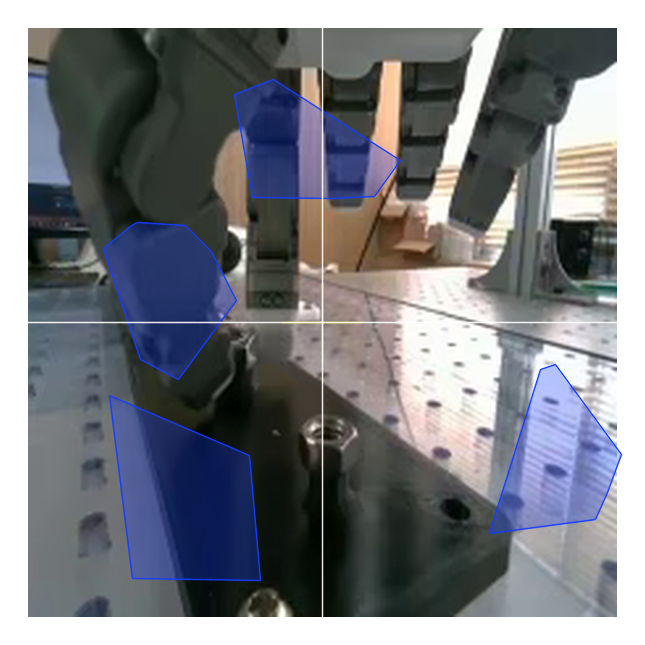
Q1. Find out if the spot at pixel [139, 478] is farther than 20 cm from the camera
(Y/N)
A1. N

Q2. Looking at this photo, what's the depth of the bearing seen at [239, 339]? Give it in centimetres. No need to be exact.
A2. 14

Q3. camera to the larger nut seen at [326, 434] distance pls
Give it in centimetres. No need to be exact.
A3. 9

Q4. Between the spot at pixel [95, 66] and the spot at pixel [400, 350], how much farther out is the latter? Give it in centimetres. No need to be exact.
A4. 16

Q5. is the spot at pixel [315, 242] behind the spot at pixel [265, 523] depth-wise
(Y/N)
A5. Y

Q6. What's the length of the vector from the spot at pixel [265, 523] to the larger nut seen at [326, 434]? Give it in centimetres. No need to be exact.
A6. 2

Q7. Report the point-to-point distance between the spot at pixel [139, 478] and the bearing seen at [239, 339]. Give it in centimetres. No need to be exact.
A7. 5

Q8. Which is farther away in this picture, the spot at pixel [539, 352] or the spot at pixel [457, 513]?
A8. spot at pixel [539, 352]

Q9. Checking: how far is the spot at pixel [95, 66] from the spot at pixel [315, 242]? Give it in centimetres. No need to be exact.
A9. 307

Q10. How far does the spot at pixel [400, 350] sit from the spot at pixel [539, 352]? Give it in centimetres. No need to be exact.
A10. 9

